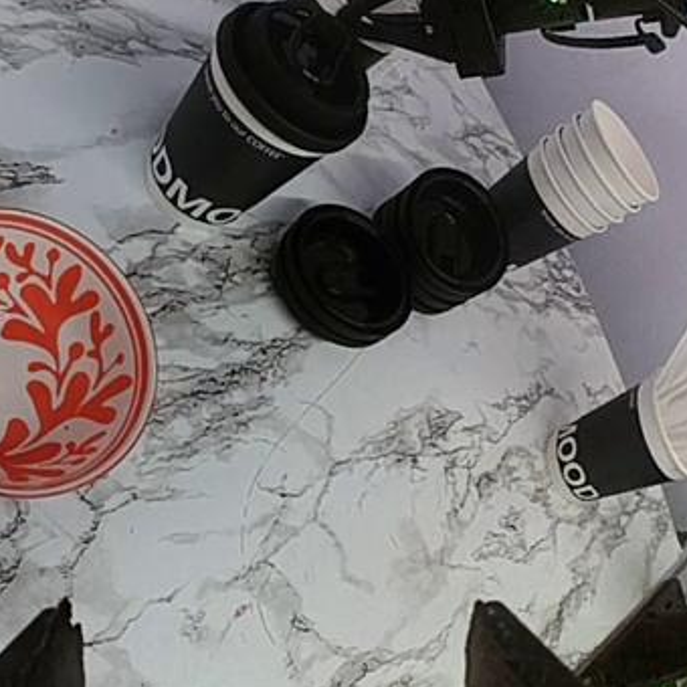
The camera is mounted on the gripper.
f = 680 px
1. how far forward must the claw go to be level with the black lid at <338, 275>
32.3 centimetres
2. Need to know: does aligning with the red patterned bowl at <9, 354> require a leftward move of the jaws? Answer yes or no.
yes
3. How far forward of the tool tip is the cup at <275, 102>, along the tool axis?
24.7 centimetres
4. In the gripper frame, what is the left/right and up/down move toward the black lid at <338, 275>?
4.2 centimetres right, 8.0 centimetres down
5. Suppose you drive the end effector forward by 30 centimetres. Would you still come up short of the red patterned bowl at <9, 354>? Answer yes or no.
no
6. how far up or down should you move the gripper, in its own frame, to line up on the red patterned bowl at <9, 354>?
5.5 centimetres down
